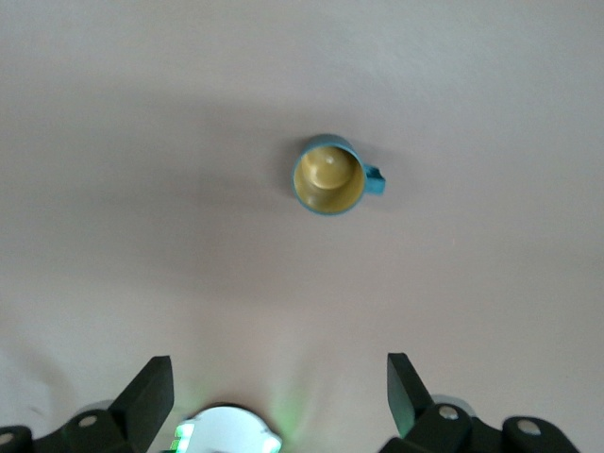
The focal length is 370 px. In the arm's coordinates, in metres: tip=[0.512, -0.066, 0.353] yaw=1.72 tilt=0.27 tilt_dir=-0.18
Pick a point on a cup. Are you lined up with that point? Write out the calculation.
Cup: pixel (332, 178)
Spot straight below the gripper: (316, 178)
Gap right in the picture: about 0.021 m
Gap up in the picture: about -0.001 m
Picture right, in the arm's axes = (cos(yaw), sin(yaw)) = (cos(1.72), sin(1.72)) = (-0.149, 0.989)
Picture up, in the arm's axes = (-sin(yaw), cos(yaw)) = (-0.989, -0.149)
Move = gap right * picture right + gap up * picture up = 0.021 * (-0.149, 0.989) + (-0.001) * (-0.989, -0.149) = (-0.002, 0.021) m
Target = tip + move = (0.512, -0.066) + (-0.002, 0.021) = (0.510, -0.045) m
Length of the move = sqrt((-0.002)^2 + 0.021^2) = 0.021 m
Lined up (within 0.02 m)? 0.021 >= 0.02, so no
